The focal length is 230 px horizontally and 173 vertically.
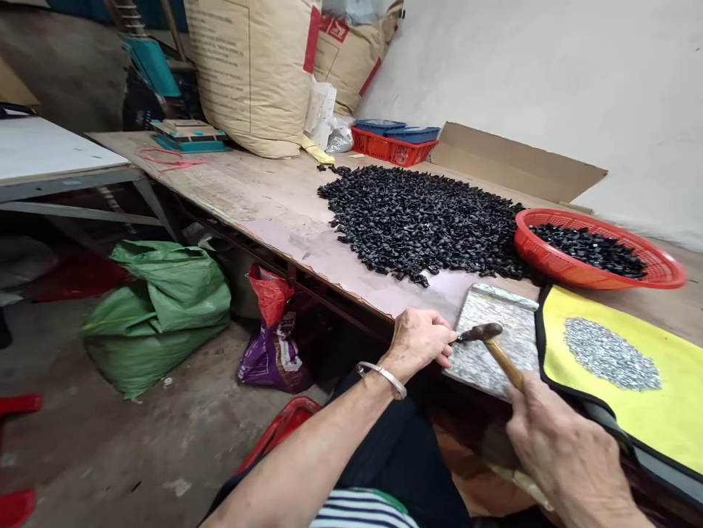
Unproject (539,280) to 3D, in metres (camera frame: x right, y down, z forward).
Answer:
(0.386, 0.044, 0.460)

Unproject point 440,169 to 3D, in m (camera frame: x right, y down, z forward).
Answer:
(0.376, -0.527, 0.954)

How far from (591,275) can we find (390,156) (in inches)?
33.68

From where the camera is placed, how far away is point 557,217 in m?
0.555

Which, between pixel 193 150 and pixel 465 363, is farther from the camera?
pixel 193 150

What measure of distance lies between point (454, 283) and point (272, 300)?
40.2 centimetres

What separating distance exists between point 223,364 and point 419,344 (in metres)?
0.997

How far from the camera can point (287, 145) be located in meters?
0.794

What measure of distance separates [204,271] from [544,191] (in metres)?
1.259

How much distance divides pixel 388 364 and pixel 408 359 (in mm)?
22

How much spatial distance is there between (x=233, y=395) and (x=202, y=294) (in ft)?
1.692

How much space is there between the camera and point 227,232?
662mm

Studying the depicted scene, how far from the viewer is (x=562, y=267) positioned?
413mm

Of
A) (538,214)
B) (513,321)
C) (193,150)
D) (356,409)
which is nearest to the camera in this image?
(356,409)

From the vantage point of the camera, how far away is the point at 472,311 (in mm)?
359

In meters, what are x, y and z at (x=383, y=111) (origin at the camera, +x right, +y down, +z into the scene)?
(0.139, -0.879, 0.993)

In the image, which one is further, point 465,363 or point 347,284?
point 347,284

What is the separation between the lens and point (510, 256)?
0.504 meters

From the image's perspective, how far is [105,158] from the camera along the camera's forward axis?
1.977ft

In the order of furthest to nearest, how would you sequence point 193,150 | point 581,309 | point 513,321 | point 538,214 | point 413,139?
1. point 413,139
2. point 193,150
3. point 538,214
4. point 581,309
5. point 513,321

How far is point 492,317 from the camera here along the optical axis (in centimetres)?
35.5

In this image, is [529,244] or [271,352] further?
[271,352]

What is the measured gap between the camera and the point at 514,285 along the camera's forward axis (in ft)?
1.462
